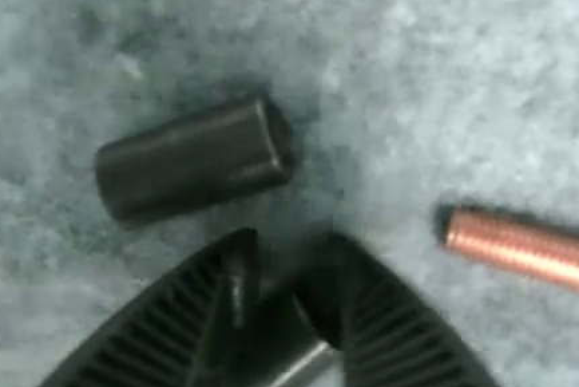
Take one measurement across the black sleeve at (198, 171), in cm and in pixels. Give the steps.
Physical size ≈ 2.0 cm
Edges: (178, 116), (211, 204)
Size in pixels = sqrt((211 - 178)^2 + (204 - 116)^2) = 94 px
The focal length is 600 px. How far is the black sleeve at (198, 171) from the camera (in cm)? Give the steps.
Distance from the camera = focal length * physical size / size in pixels = 600 * 2.0 / 94 = 12.8 cm
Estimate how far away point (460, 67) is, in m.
0.130
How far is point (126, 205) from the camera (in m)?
0.131
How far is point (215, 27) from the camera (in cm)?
13.7
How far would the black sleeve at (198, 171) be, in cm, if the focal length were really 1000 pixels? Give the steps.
Distance from the camera = focal length * physical size / size in pixels = 1000 * 2.0 / 94 = 21.3 cm
